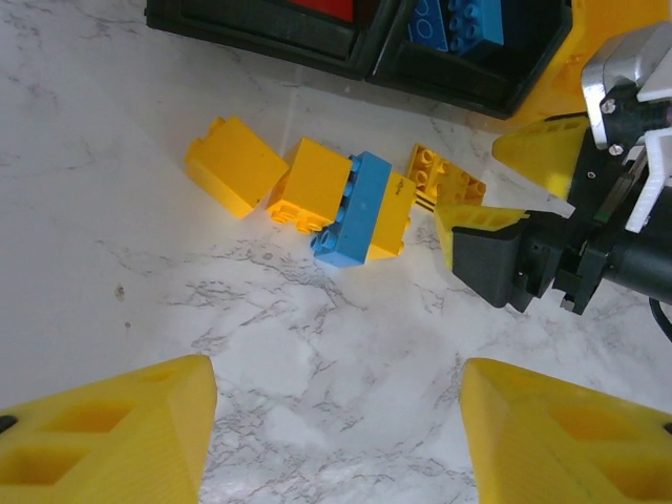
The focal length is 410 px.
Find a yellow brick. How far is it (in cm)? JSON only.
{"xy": [232, 163], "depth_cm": 20.3}
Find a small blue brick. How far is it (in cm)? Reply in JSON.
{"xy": [477, 26], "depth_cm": 28.6}
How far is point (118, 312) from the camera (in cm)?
20.2
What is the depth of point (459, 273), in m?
0.244
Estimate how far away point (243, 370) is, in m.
0.226
